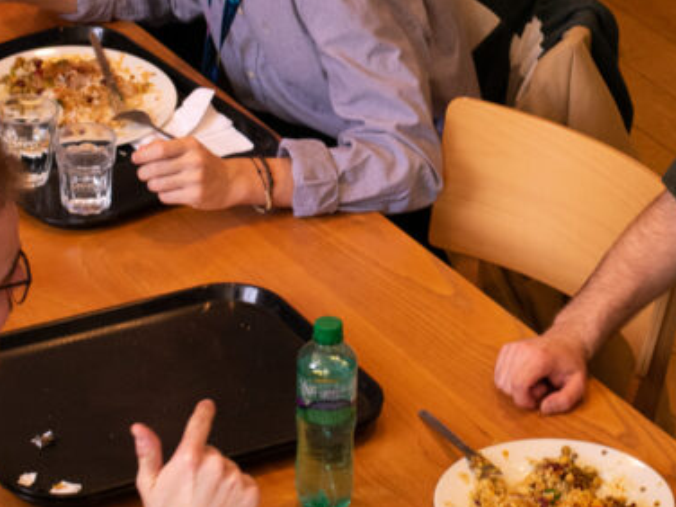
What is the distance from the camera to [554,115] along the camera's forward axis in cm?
281

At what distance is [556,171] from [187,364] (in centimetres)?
56

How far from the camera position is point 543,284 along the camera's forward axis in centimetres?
289

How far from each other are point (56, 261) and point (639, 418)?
0.74 metres

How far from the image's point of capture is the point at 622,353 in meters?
2.70

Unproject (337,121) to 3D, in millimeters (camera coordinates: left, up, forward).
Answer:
(1, 184, 2906)

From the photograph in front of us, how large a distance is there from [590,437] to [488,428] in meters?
0.11

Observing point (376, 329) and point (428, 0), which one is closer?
point (376, 329)

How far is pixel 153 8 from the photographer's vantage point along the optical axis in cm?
318

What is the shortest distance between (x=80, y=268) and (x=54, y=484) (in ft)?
1.39

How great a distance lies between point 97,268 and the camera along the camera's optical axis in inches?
100

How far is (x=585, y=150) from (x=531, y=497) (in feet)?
2.01

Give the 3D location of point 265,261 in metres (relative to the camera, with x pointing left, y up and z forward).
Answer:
(0.09, -0.01, 2.55)

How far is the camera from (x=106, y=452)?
2.25 meters

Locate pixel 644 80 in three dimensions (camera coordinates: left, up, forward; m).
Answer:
(-0.66, 0.37, 4.42)

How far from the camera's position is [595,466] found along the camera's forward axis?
7.19ft

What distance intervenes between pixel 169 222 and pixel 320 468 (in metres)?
0.58

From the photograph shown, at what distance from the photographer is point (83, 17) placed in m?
3.09

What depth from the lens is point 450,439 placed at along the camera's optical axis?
2242mm

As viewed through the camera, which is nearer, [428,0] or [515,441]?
[515,441]
